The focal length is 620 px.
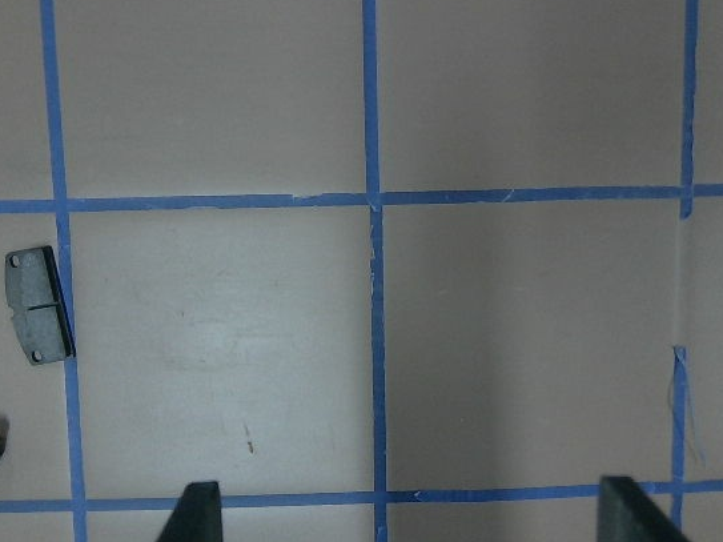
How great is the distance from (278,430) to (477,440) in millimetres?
159

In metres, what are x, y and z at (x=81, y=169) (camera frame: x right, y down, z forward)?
(-0.213, -0.077, 0.469)

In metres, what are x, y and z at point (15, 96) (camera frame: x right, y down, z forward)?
(-0.261, -0.131, 0.462)

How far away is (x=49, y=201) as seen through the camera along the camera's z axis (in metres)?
0.470

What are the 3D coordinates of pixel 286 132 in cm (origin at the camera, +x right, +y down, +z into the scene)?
(-5.7, -10.5, 47.0)

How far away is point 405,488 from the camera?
0.498m

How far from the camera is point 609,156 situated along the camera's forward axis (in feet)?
1.564

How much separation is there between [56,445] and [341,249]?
0.900 ft

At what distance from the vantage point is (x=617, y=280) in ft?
1.594

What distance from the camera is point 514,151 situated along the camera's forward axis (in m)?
0.475

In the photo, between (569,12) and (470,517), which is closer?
(569,12)

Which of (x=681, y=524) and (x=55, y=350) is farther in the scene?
(x=681, y=524)

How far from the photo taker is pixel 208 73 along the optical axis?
46.4 cm

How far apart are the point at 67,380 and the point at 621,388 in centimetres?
43.9

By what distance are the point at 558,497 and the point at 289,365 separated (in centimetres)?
24.3

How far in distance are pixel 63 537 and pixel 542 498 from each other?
0.388 m

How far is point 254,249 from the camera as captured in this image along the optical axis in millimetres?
477

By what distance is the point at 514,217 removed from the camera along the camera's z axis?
0.480 metres

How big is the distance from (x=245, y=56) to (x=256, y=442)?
300 millimetres

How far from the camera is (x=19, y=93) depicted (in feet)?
1.517

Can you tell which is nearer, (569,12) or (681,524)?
(569,12)
